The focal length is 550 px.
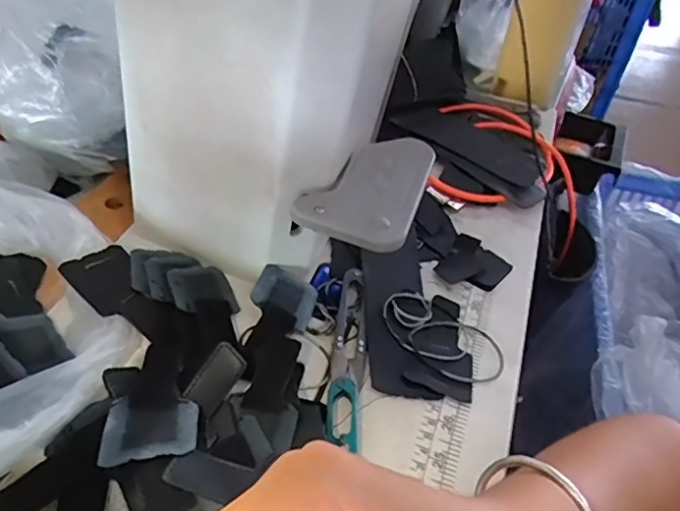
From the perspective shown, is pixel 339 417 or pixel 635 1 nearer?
pixel 339 417

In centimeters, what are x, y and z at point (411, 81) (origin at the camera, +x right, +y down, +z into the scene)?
(7.4, -18.1, 57.4)

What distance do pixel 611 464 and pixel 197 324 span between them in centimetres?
24.4

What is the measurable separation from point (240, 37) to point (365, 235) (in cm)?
12.5

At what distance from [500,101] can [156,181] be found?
1.293 feet

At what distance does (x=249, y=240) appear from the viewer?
0.370m

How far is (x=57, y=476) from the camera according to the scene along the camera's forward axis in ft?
0.926

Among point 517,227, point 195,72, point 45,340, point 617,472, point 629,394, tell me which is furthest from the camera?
point 629,394

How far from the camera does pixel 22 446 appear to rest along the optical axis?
267 millimetres

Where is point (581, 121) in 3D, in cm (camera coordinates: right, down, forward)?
(33.6, -18.7, 76.8)

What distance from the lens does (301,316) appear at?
1.235 feet

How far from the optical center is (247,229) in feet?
1.193

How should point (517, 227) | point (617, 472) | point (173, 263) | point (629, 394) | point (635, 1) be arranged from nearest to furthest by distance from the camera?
point (617, 472) → point (173, 263) → point (517, 227) → point (629, 394) → point (635, 1)

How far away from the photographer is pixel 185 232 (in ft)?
1.257

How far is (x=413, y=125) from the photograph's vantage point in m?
0.551

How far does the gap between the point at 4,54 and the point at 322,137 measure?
7.25 inches

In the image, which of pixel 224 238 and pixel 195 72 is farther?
pixel 224 238

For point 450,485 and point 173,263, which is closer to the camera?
point 450,485

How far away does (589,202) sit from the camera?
2.492 ft

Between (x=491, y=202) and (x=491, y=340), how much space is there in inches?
5.70

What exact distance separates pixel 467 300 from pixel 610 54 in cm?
132.7

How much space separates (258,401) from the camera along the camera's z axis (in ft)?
1.061

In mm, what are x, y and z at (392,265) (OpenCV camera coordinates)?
(40, 8, 419)
